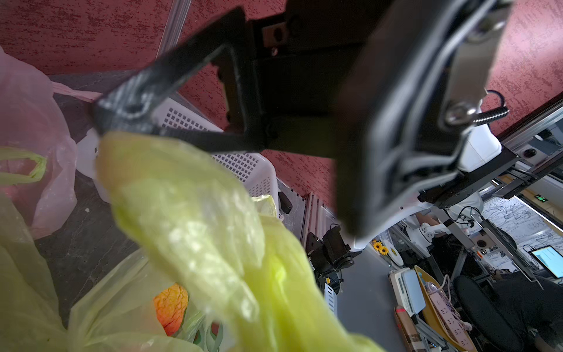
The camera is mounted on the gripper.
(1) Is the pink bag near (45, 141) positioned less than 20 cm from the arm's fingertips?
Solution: no
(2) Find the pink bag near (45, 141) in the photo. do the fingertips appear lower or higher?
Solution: lower
